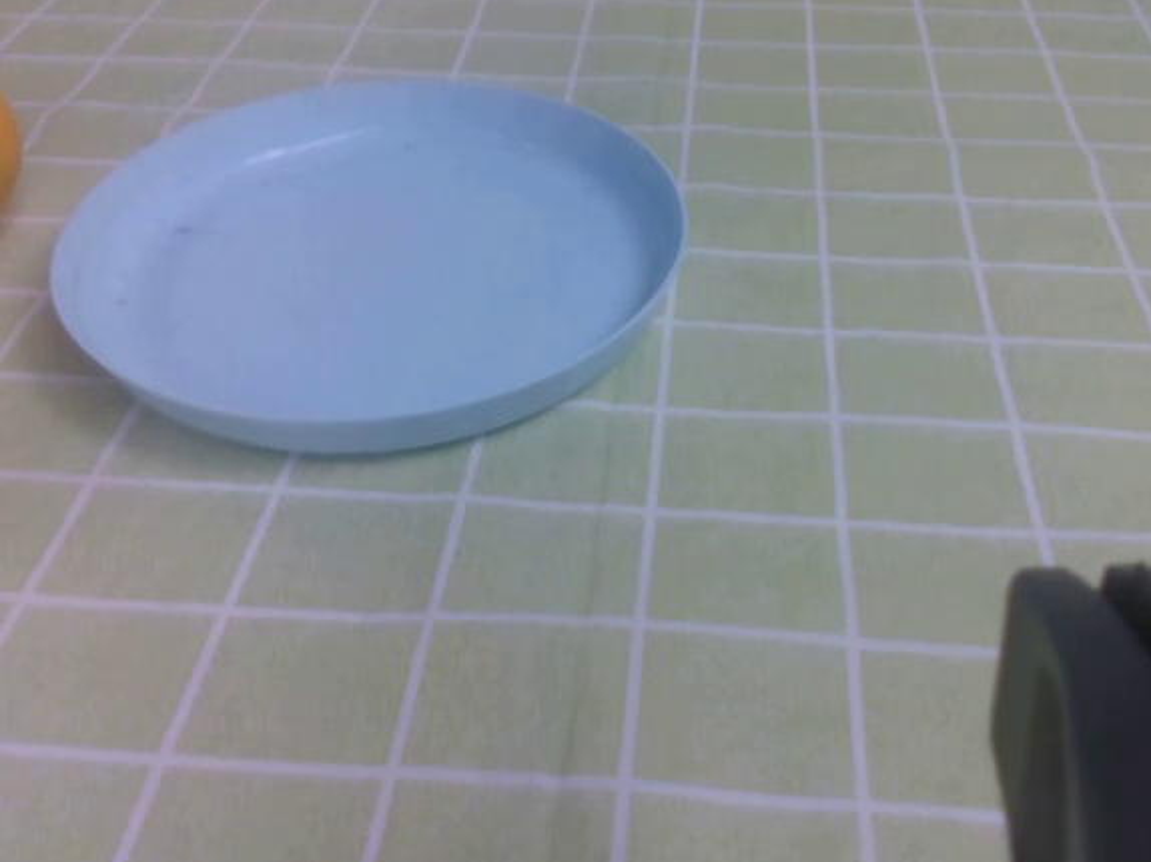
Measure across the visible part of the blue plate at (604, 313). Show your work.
Physical size: about 17.8 cm
Opposite edges: (53, 300), (682, 237)
Size in pixels = sqrt((682 - 53)^2 + (300 - 237)^2) = 632 px
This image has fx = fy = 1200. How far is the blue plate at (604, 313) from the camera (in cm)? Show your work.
Distance from the camera = focal length * physical size / size in pixels = 1200 * 17.8 / 632 = 33.8 cm
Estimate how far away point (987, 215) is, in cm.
40.6
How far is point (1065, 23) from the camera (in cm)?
51.3
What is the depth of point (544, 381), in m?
0.317
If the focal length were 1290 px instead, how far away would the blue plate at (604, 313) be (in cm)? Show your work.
Distance from the camera = focal length * physical size / size in pixels = 1290 * 17.8 / 632 = 36.3 cm
